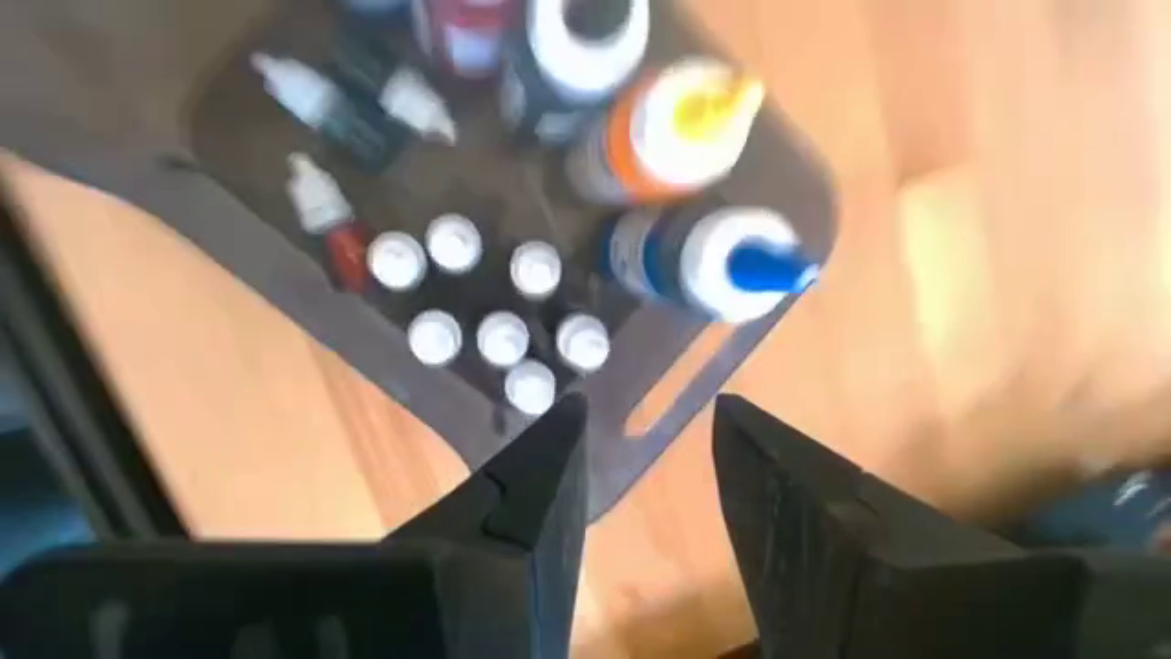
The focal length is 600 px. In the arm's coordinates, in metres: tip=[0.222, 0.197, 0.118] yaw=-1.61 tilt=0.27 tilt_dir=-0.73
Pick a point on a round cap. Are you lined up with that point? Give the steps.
Round cap: at (502, 335)
Spot straight below the gripper: (557, 328)
Offset right in the picture ≈ -0.021 m
Offset up in the picture ≈ -0.001 m
Picture right, in the arm's axes = (cos(yaw), sin(yaw)) = (cos(-1.61), sin(-1.61)) = (-0.039, -0.999)
Picture up, in the arm's axes = (-sin(yaw), cos(yaw)) = (0.999, -0.039)
Move = offset right * picture right + offset up * picture up = -0.021 * (-0.039, -0.999) + (-0.001) * (0.999, -0.039) = (0.000, 0.021) m
Goal = tip + move = (0.222, 0.197) + (0.000, 0.021) = (0.222, 0.218) m
Distance to move = sqrt(0.000^2 + 0.021^2) = 0.021 m
Lined up (within 0.02 m)? 0.021 >= 0.02, so no
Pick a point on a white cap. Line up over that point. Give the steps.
White cap: at (531, 383)
Spot straight below the gripper: (557, 328)
Offset right in the picture ≈ -0.010 m
Offset up in the picture ≈ -0.020 m
Picture right, in the arm's axes = (cos(yaw), sin(yaw)) = (cos(-1.61), sin(-1.61)) = (-0.039, -0.999)
Picture up, in the arm's axes = (-sin(yaw), cos(yaw)) = (0.999, -0.039)
Move = offset right * picture right + offset up * picture up = -0.010 * (-0.039, -0.999) + (-0.020) * (0.999, -0.039) = (-0.020, 0.011) m
Goal = tip + move = (0.222, 0.197) + (-0.020, 0.011) = (0.202, 0.208) m
Distance to move = sqrt((-0.020)^2 + 0.011^2) = 0.023 m
Lined up before moving (within 0.02 m)? 0.023 >= 0.02, so no
